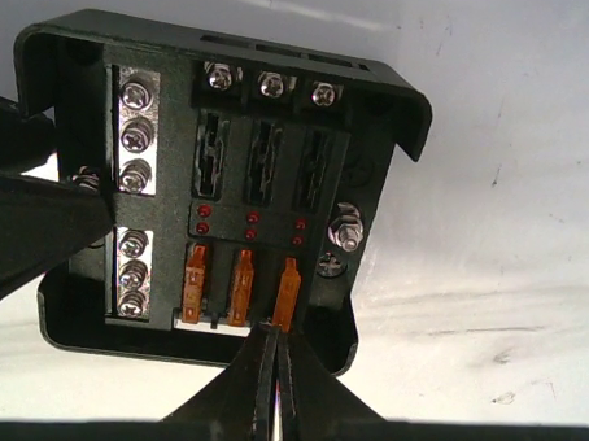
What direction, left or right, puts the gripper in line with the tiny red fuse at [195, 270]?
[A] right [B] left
[B]

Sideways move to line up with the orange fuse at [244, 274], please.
Left: 0.5 cm.

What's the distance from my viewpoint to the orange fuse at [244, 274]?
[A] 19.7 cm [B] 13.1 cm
[B]

